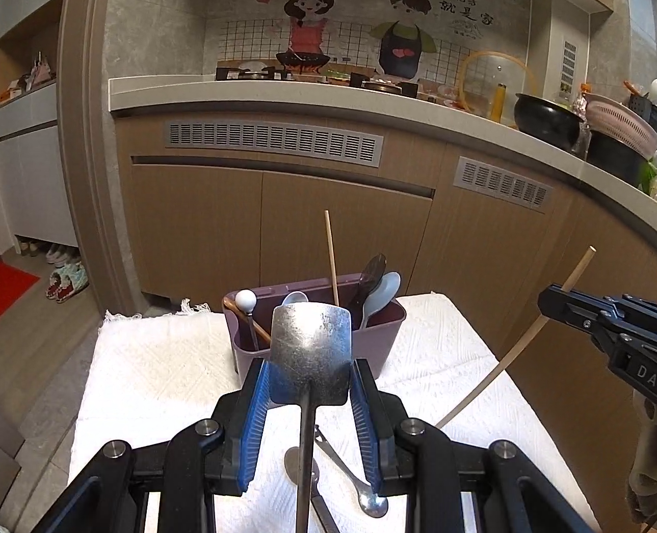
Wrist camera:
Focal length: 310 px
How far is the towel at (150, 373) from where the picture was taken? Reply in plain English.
Measured from the camera, the towel at (150, 373) is 0.335 m away.
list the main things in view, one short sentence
A purple utensil bin, assorted spoons, a metal spatula, a white cloth, robot grippers, wooden cabinets, and a counter with pots and a colander.
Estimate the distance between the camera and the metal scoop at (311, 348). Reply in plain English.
Measured from the camera, the metal scoop at (311, 348) is 0.116 m away.
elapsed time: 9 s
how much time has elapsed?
9 s elapsed
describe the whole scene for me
It's a kitchen with a curved counter, wood-tone cabinets and cartoon figures on the wall behind the stove. In front, a white cloth covers a work surface with a purple bin of utensils and loose metal spoons on it. One gripper is holding a metal spatula, and a second black gripper on the right has a wooden stick by it.
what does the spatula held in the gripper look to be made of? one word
Metal
